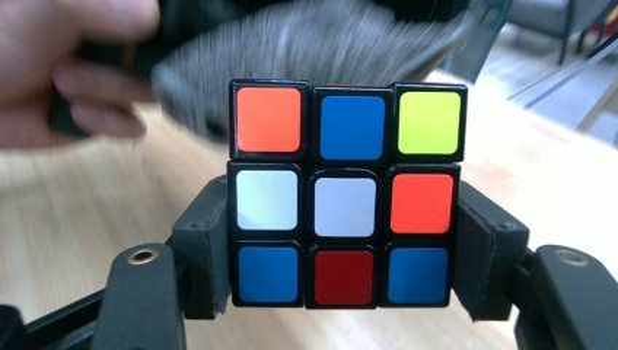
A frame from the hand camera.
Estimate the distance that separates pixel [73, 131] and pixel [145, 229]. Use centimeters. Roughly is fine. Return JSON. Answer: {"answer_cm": 9}
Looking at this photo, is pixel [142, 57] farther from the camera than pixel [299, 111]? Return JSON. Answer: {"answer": true}
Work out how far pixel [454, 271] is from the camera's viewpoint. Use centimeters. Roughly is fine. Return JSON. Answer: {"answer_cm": 8}
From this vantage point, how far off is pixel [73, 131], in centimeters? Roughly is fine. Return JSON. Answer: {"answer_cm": 18}
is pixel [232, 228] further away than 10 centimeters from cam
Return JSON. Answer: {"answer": false}
